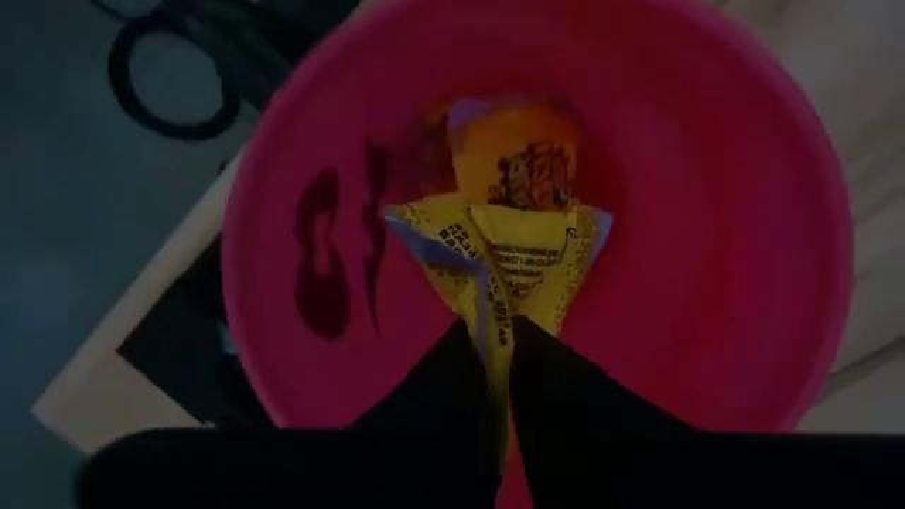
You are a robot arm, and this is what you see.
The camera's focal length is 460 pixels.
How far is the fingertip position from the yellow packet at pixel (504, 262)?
20 mm.

